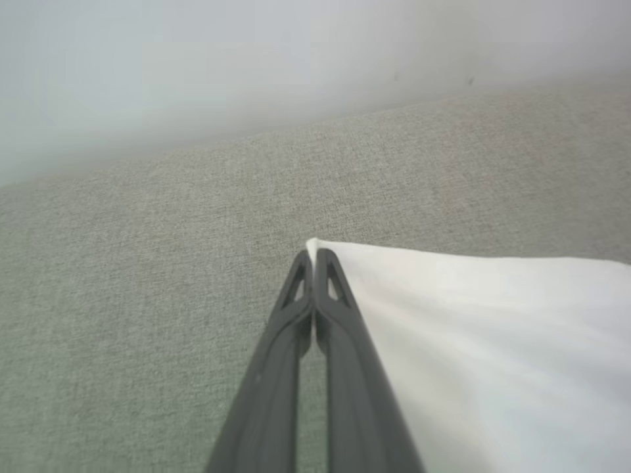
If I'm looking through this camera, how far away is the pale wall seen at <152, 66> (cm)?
27.7 cm
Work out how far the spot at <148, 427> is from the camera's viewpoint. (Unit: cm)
11.9 cm
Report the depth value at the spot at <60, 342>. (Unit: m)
0.141 m
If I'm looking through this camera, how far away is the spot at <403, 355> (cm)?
12.6 cm
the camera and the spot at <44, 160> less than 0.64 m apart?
yes
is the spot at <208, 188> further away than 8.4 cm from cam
yes
